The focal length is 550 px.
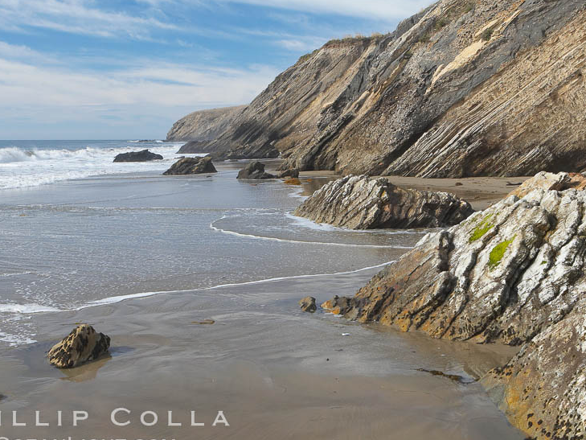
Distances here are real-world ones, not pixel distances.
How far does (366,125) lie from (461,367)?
71.9 ft

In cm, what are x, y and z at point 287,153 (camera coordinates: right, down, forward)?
(-41, -523, 4343)

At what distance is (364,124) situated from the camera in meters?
25.9

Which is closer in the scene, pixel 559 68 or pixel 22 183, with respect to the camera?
pixel 559 68

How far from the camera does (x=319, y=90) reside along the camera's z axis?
45599mm

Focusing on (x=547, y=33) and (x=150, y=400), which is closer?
(x=150, y=400)

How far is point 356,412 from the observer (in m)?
3.88

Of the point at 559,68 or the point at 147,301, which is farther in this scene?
the point at 559,68

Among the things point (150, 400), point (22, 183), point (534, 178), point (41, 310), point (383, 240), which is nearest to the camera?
point (150, 400)

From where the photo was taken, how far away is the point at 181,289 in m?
7.57

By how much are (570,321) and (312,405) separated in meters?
1.94

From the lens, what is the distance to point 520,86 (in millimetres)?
20170

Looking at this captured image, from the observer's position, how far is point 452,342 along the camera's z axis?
519 cm

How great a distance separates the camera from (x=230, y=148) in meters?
49.1

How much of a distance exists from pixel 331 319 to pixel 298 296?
107 centimetres

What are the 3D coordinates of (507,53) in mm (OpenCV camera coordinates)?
(8299, -6435, 20796)

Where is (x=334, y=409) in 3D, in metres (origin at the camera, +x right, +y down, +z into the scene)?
(0.30, 1.34, 3.93)

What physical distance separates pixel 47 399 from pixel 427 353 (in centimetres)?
312

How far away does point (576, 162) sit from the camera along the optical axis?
19.7m

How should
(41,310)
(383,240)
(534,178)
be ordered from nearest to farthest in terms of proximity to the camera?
(41,310), (534,178), (383,240)

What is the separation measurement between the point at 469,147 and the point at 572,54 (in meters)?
4.86

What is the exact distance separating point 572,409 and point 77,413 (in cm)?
333

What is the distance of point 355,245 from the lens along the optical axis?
10.5 m
